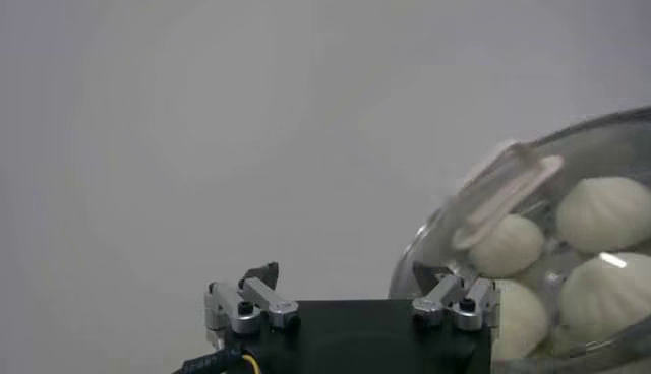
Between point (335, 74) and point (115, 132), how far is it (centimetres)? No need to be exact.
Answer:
approximately 37 cm
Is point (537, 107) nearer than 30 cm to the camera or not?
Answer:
no
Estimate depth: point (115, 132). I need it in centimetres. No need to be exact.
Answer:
approximately 53 cm
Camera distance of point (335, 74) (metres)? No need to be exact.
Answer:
approximately 0.56 m
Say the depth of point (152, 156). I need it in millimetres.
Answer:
approximately 540 mm
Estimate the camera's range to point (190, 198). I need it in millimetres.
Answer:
approximately 555 mm
